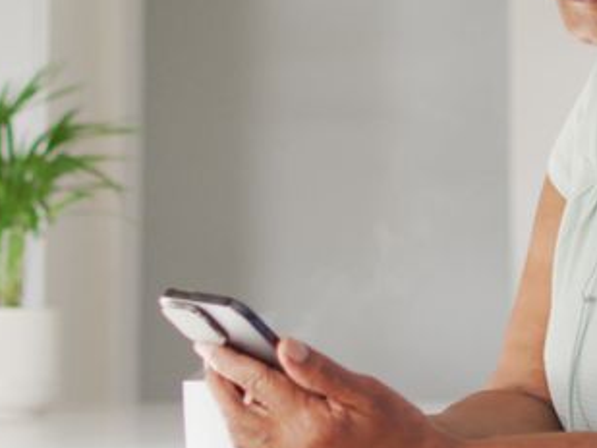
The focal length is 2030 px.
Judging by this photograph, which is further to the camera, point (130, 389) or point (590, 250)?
point (130, 389)

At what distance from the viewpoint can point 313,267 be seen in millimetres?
5668

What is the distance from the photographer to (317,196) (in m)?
5.69

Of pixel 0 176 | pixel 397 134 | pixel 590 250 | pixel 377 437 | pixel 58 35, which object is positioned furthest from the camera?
pixel 397 134

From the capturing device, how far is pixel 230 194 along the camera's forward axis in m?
5.76

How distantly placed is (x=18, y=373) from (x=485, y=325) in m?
2.98

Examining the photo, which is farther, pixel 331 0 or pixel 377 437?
pixel 331 0

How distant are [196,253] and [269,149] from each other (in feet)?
1.17

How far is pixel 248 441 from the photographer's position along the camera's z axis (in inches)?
51.5

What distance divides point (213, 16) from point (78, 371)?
1.58 metres

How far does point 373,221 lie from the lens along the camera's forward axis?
5.63 m

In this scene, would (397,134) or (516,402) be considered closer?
(516,402)

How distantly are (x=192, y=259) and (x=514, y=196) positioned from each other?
1.63m

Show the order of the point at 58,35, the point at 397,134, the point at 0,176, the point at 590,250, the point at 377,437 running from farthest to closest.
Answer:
the point at 397,134
the point at 58,35
the point at 0,176
the point at 590,250
the point at 377,437

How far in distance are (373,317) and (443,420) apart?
4.00 meters

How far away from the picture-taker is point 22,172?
2.94 m

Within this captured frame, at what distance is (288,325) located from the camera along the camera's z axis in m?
5.64

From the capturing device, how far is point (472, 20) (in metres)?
5.60

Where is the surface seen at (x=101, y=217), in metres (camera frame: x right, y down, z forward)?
(-0.44, -0.02, 4.62)

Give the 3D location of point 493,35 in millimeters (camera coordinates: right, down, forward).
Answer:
(538, -521, 5576)

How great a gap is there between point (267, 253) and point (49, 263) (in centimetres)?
160

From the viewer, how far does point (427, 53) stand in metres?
5.62

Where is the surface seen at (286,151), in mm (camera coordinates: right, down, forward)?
(-32, -203, 5718)
